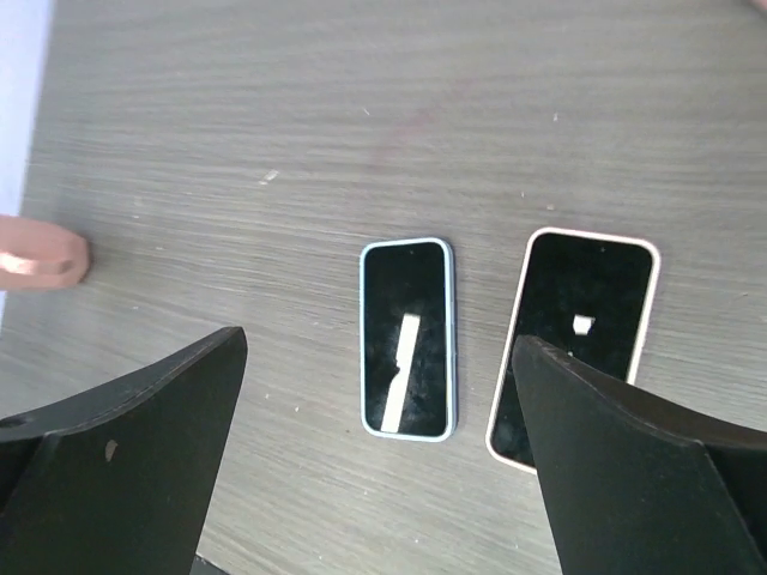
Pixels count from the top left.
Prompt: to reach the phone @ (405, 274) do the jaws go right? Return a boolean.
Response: True

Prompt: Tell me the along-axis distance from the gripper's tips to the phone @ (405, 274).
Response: 16.0 cm.

